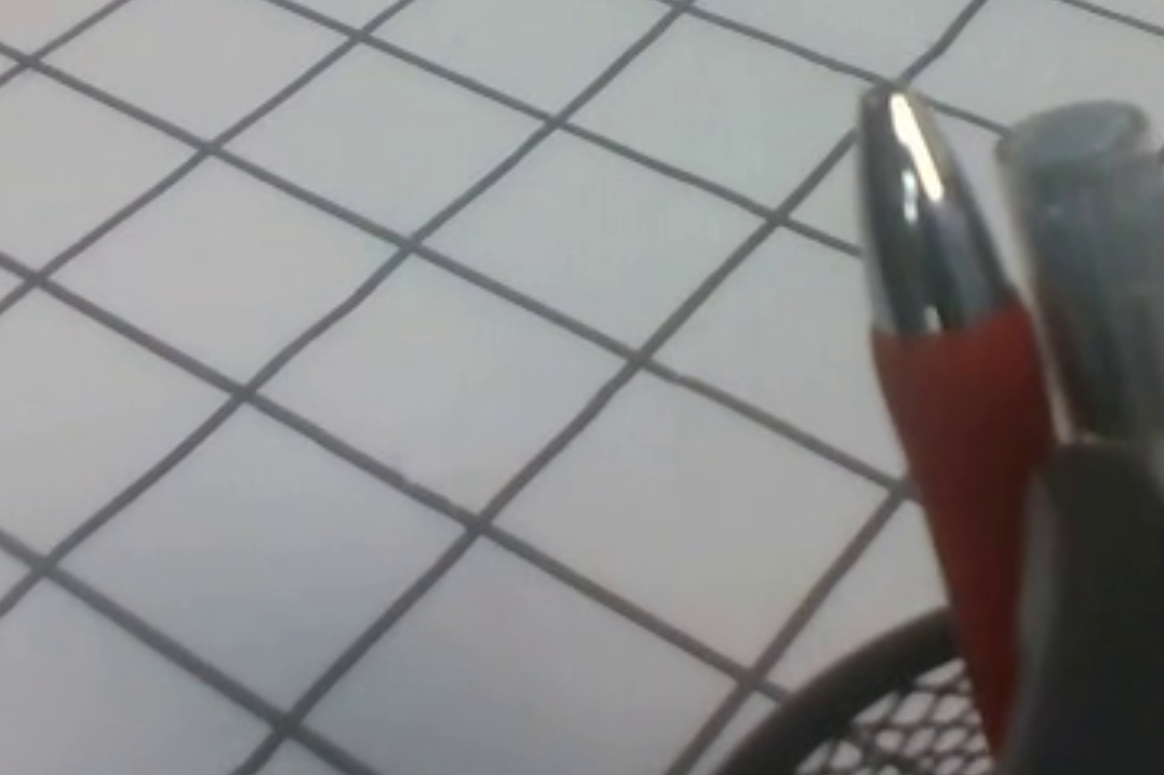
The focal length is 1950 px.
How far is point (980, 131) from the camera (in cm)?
34.7
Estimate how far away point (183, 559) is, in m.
0.28
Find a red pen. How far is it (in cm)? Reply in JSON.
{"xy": [954, 338], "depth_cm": 13.2}
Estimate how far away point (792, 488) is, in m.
0.29
